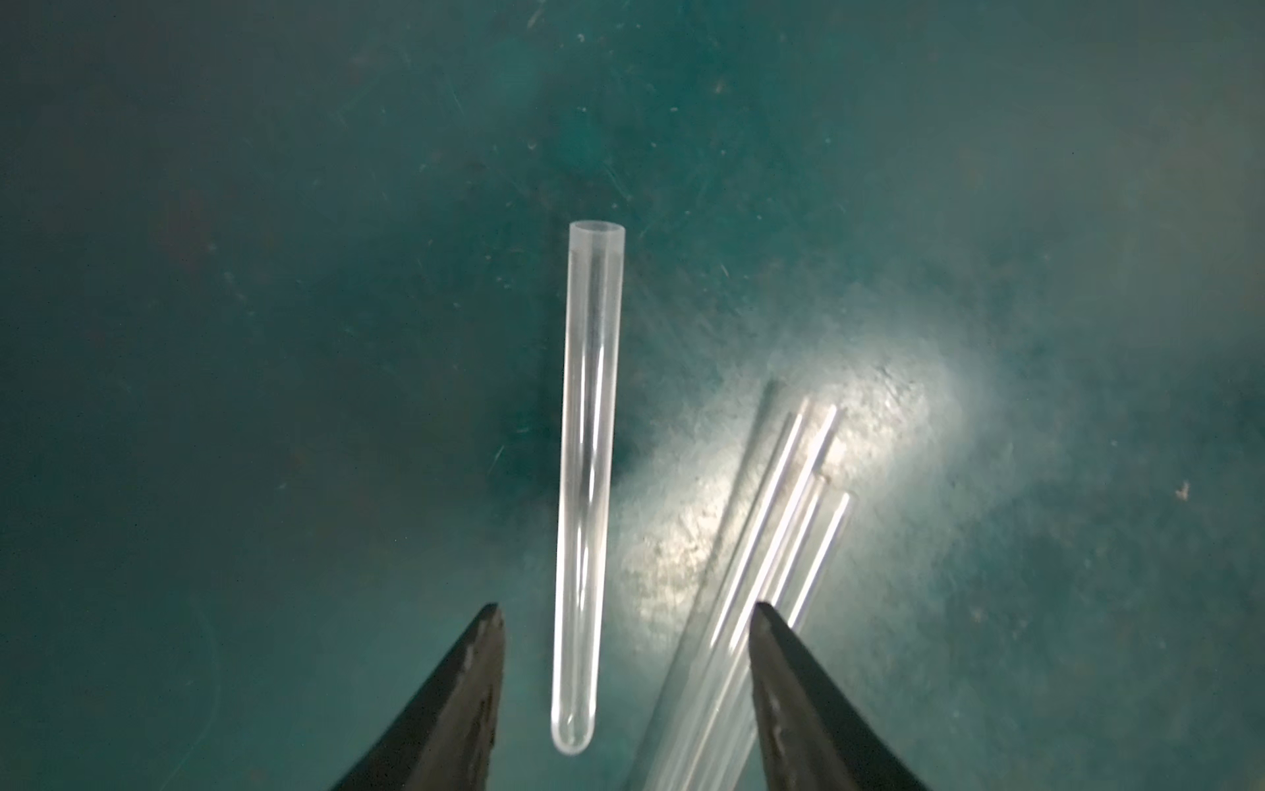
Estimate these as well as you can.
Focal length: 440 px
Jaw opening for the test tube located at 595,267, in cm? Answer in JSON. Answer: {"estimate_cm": 1.5}
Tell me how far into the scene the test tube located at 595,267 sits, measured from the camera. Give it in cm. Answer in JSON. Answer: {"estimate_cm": 12.9}
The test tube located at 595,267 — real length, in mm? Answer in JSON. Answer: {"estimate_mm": 163}
